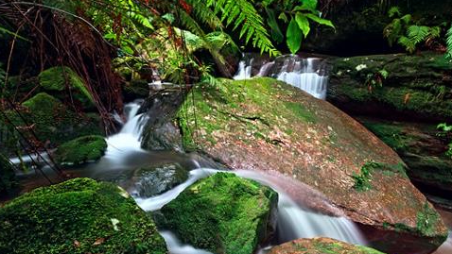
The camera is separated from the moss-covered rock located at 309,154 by 9 feet.
